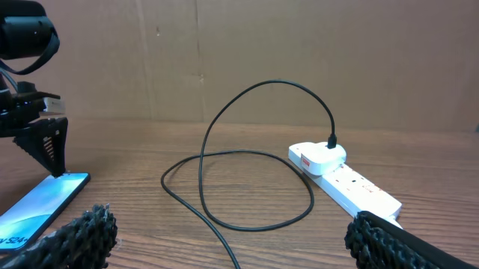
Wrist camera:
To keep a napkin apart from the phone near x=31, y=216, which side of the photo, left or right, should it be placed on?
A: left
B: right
B: right
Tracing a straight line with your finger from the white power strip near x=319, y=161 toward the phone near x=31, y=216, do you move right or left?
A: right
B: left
B: left
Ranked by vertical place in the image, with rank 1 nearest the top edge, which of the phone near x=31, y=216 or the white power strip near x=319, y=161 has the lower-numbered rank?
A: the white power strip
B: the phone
A: the white power strip
